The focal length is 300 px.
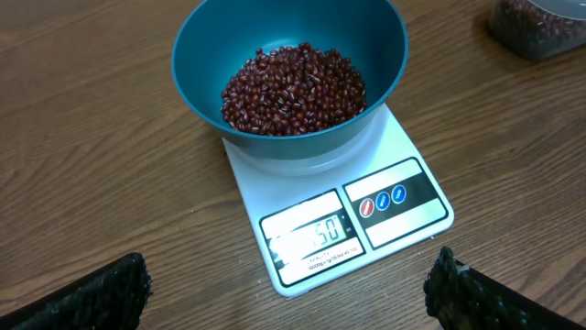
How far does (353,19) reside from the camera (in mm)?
254

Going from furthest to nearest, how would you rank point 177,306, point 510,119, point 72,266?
point 510,119 > point 72,266 > point 177,306

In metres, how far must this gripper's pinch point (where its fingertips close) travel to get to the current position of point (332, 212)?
0.14

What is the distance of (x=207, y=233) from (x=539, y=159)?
0.30 m

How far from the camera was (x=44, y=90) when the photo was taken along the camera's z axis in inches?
13.85

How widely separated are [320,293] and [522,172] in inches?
8.02

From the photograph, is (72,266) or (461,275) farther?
(72,266)

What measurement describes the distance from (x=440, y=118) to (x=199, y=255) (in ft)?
0.84

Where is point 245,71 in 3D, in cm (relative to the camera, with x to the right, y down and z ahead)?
(-4.4, -8.5, 27.0)

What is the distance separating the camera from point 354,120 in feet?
0.57

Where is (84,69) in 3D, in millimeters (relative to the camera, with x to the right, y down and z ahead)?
(-258, -119, 363)

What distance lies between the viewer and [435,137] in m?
0.28

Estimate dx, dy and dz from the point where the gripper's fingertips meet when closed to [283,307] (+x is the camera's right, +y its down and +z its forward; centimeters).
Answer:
(-0.7, 7.3, 12.9)

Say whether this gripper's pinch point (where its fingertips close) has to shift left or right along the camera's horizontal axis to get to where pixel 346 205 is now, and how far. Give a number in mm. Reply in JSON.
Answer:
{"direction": "right", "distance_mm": 42}

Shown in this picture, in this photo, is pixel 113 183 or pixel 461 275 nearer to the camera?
pixel 461 275

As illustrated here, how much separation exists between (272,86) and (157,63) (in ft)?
0.63

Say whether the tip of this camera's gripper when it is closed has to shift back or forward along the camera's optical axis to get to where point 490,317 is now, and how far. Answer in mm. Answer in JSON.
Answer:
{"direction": "back", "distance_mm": 25}

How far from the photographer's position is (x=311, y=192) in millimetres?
243

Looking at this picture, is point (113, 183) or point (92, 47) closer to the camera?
point (113, 183)

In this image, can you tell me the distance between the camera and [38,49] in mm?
387

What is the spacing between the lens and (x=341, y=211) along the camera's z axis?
0.24m

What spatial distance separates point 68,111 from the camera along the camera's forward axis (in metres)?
0.33

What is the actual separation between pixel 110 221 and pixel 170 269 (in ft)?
0.26

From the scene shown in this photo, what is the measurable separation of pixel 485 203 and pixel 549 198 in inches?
2.06

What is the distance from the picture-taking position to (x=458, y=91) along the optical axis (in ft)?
0.99

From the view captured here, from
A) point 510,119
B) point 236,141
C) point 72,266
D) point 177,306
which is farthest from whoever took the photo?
point 510,119

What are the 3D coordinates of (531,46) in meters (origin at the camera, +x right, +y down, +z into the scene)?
(0.236, -0.119, 0.294)
